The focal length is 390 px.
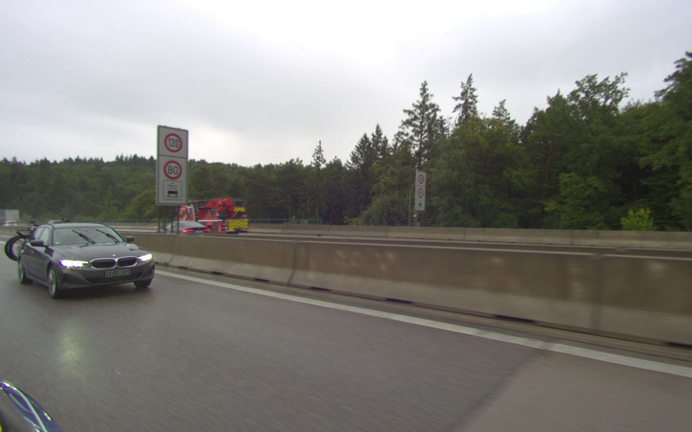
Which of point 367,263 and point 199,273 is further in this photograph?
point 199,273

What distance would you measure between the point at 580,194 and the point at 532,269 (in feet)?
169

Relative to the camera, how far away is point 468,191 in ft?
173

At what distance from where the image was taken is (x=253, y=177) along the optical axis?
72.6 metres

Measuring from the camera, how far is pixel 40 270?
924 centimetres

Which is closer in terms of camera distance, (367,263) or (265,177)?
(367,263)

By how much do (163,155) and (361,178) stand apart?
6444cm

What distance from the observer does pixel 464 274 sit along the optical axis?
636cm

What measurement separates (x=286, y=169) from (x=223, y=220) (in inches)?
1448

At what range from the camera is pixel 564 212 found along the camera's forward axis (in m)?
49.8

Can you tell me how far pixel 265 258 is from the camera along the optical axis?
978 centimetres

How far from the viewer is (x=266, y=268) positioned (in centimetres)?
969

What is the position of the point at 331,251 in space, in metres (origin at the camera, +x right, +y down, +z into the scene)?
(-0.31, 0.74, 8.41)

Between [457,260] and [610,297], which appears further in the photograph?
[457,260]

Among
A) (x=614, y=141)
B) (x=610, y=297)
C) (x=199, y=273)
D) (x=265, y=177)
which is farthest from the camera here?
(x=265, y=177)

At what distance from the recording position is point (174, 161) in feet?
49.8

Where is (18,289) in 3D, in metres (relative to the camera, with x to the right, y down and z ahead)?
(-7.48, 1.64, 9.00)

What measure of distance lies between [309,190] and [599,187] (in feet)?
152

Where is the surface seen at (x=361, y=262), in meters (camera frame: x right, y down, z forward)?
(0.31, 0.89, 7.81)

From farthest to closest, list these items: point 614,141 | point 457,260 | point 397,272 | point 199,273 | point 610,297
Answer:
point 614,141, point 199,273, point 397,272, point 457,260, point 610,297

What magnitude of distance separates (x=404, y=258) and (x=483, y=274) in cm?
150

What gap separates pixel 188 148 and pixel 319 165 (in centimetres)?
5328

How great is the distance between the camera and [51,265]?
9307mm
